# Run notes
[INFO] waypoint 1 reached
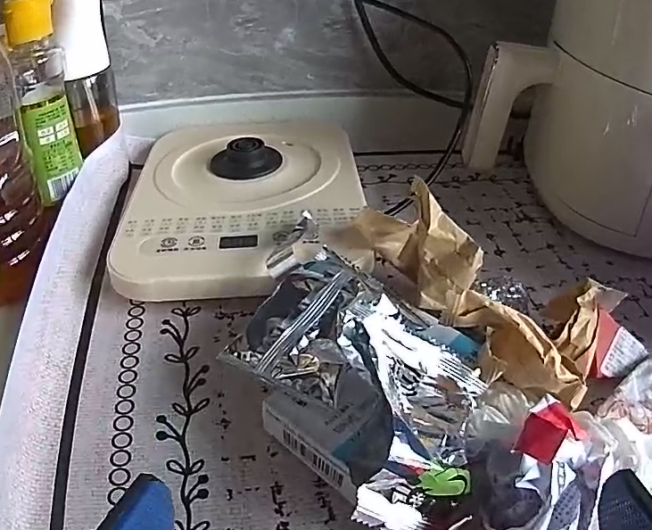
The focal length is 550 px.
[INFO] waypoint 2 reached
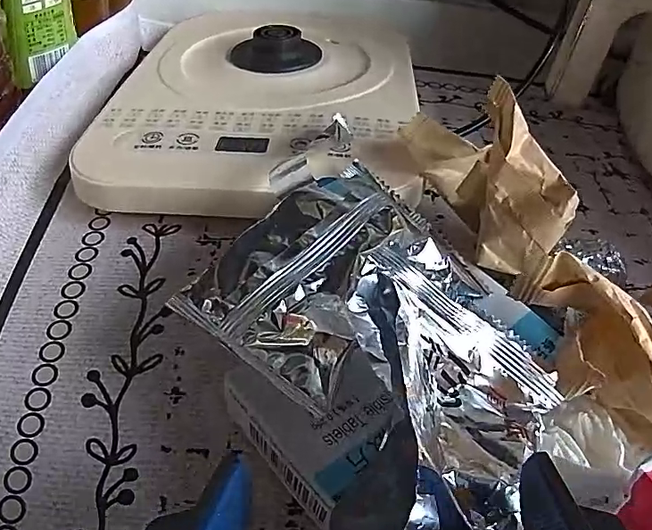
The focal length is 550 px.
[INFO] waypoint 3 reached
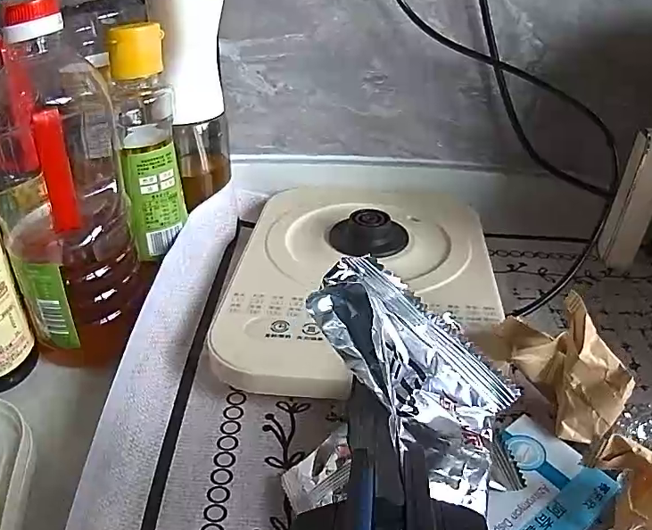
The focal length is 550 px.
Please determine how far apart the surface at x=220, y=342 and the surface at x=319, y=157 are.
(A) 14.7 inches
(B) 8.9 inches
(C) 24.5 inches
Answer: (B)
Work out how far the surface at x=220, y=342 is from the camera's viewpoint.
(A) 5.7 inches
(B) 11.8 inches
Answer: (B)
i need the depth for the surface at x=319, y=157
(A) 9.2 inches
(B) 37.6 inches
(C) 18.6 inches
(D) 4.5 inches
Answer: (C)
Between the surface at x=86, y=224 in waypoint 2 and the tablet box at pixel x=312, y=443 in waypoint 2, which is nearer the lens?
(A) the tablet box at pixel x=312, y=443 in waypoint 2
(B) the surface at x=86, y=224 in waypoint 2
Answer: (A)
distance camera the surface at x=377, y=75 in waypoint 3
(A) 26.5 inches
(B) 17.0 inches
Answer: (B)
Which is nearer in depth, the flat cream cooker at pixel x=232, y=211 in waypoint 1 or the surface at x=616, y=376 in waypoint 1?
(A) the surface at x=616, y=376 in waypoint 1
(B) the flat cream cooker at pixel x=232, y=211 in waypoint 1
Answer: (A)
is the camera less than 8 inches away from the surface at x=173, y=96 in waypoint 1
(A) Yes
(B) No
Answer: (B)
